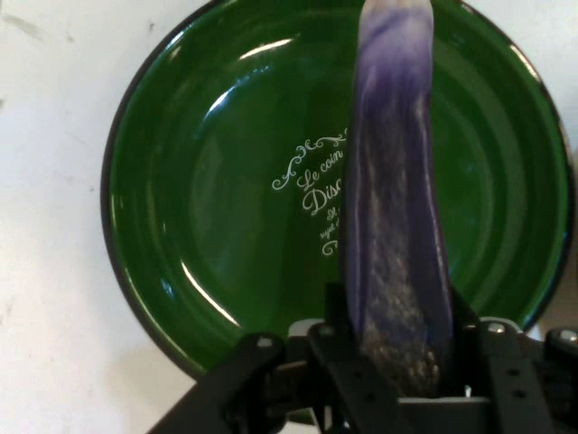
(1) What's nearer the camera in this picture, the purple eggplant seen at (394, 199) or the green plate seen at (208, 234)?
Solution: the purple eggplant
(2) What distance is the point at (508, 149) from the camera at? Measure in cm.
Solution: 27.2 centimeters
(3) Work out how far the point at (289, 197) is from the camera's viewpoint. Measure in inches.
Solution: 11.3 inches
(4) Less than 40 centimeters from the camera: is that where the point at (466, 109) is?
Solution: yes
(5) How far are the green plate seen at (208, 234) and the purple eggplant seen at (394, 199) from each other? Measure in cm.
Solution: 14.4 centimeters
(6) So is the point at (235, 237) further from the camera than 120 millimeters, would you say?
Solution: yes
